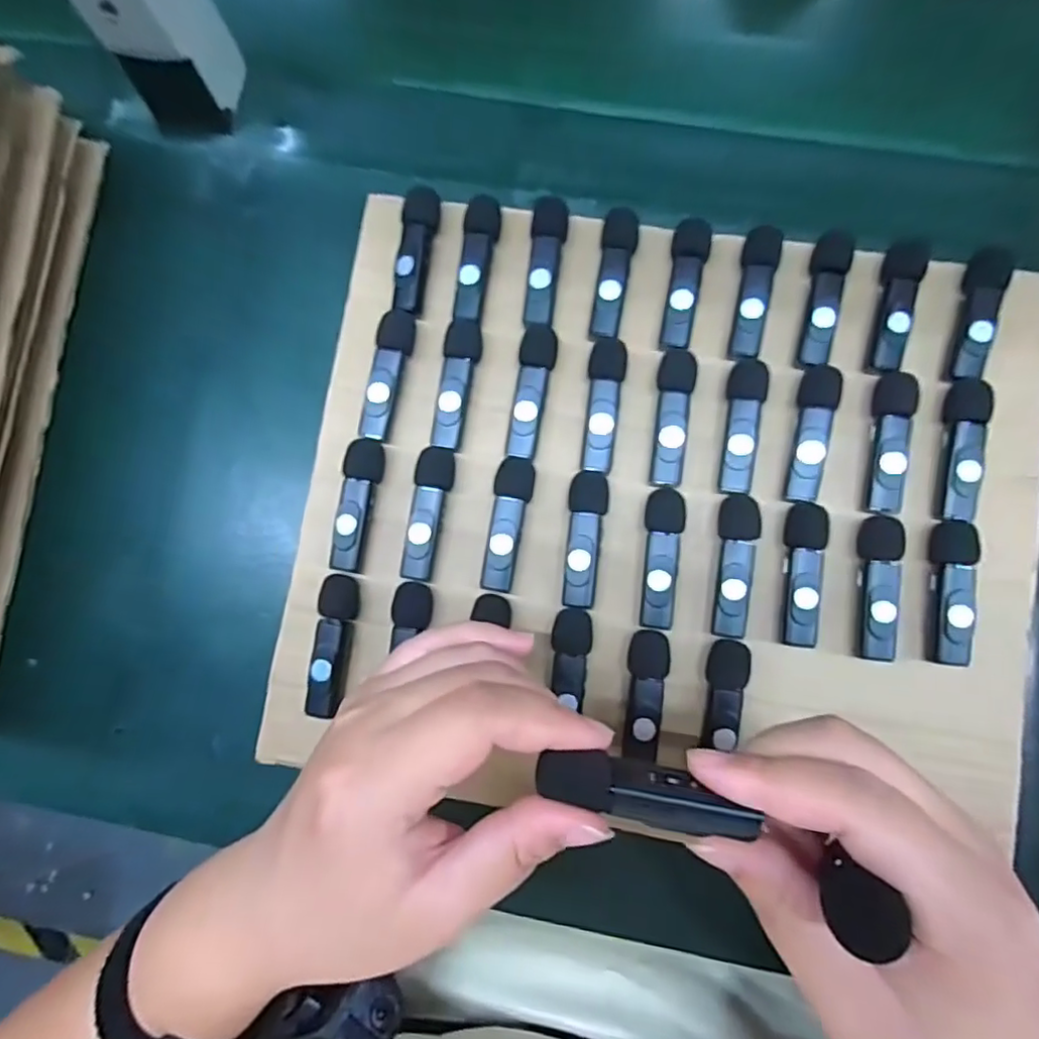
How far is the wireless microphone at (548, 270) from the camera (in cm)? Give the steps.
Edge pixels: (552, 196), (540, 325)
Real span across the view ≈ 6.5 cm
Span in the image = sqrt((552 - 540)^2 + (325 - 196)^2) = 130 px
Focal length ≈ 610 px
Distance = focal length * real span / span in the image = 610 * 6.5 / 130 = 30.5 cm
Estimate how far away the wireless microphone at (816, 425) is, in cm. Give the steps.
Edge pixels: (825, 364), (797, 501)
Real span across the view ≈ 6.5 cm
Span in the image = sqrt((825 - 797)^2 + (501 - 364)^2) = 140 px
Distance = focal length * real span / span in the image = 610 * 6.5 / 140 = 28.3 cm
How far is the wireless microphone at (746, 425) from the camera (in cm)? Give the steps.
Edge pixels: (751, 359), (734, 493)
Real span across the view ≈ 6.4 cm
Span in the image = sqrt((751 - 734)^2 + (493 - 359)^2) = 135 px
Distance = focal length * real span / span in the image = 610 * 6.4 / 135 = 28.9 cm
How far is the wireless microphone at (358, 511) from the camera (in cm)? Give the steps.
Edge pixels: (367, 437), (346, 572)
Real span across the view ≈ 6.7 cm
Span in the image = sqrt((367 - 346)^2 + (572 - 437)^2) = 137 px
Distance = focal length * real span / span in the image = 610 * 6.7 / 137 = 29.8 cm
